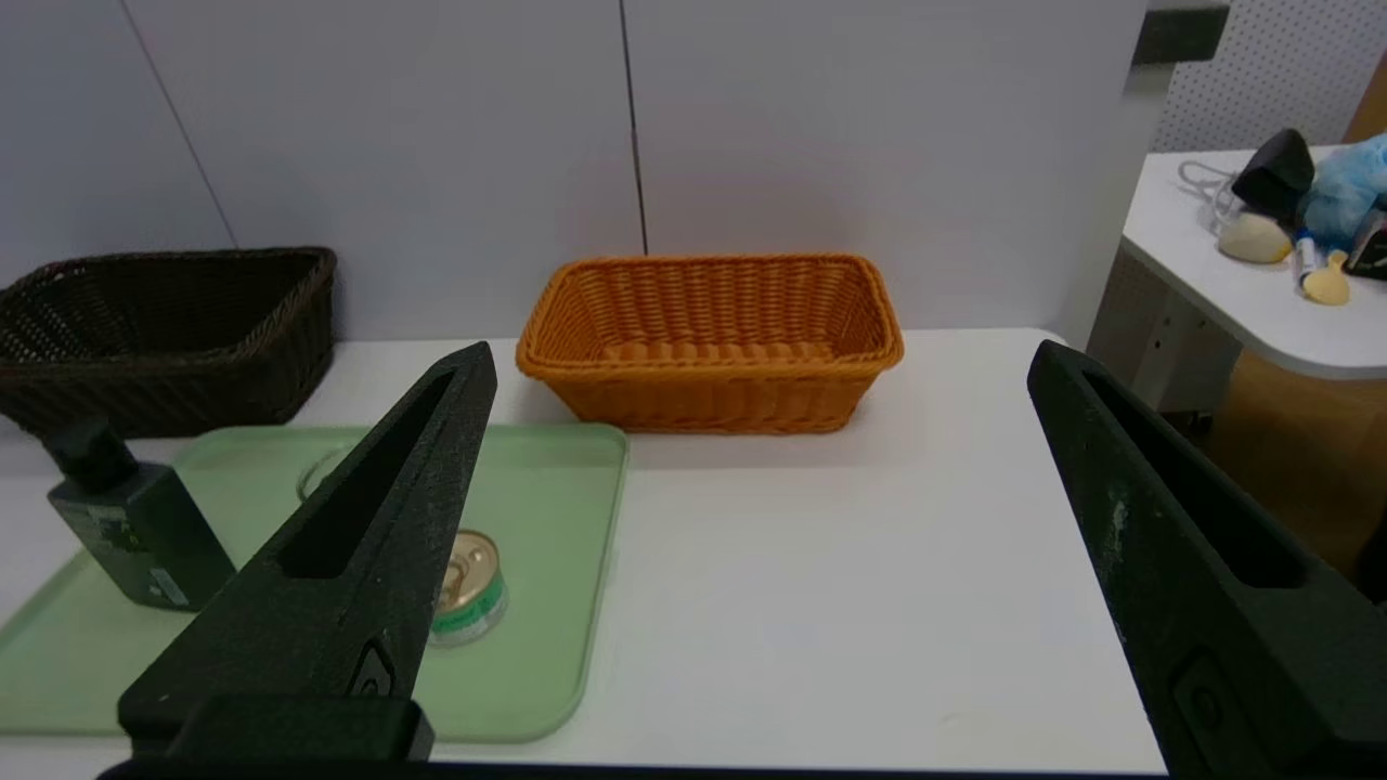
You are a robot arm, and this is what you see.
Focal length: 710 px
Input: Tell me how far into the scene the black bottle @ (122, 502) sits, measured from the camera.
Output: 39.2 cm.
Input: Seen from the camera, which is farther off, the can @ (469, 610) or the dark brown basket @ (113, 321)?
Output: The dark brown basket.
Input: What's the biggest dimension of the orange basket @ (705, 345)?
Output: 28.9 cm.
